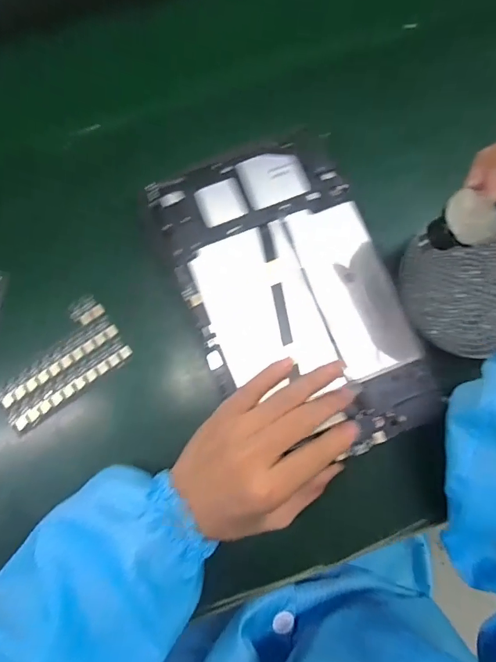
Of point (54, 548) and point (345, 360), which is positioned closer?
point (54, 548)

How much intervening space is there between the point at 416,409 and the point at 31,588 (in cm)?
26.8

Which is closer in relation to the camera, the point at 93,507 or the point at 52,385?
the point at 93,507

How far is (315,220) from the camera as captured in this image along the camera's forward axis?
1.048 ft

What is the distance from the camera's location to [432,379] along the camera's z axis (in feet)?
1.01

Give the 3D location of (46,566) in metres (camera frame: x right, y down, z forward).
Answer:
(-0.118, 0.138, 0.246)

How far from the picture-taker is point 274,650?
0.36m

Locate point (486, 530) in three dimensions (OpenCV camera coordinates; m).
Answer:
(0.160, 0.134, 0.283)

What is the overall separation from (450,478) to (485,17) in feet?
1.41

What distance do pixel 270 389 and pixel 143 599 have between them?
14.3 centimetres

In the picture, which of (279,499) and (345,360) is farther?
(345,360)

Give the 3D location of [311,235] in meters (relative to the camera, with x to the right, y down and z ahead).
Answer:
(0.048, -0.072, 0.319)

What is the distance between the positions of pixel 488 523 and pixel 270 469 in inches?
6.12

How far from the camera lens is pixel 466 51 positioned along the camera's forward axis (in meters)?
0.37

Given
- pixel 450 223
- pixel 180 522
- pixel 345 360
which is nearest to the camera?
pixel 450 223

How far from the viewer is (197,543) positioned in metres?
0.27

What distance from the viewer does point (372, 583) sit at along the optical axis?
399 millimetres

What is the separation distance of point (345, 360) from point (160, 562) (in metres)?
0.18

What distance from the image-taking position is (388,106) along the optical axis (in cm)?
37.4

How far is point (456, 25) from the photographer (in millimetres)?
419

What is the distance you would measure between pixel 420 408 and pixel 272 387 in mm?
111

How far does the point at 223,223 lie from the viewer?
317 millimetres

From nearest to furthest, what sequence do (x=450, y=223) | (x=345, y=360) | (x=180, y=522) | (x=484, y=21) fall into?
(x=450, y=223) < (x=180, y=522) < (x=345, y=360) < (x=484, y=21)
